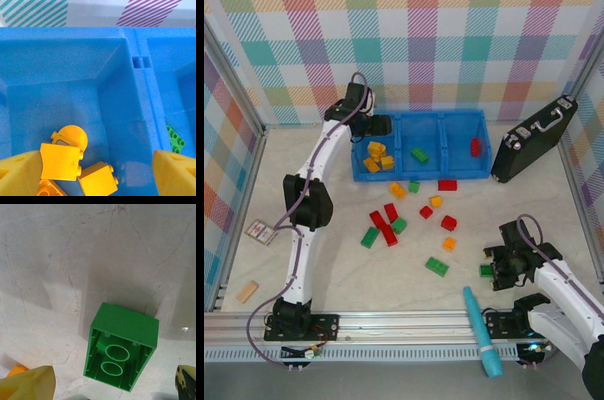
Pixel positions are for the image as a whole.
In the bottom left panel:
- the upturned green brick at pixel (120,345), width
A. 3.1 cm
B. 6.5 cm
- A
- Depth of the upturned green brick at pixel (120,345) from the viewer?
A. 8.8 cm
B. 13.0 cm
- A
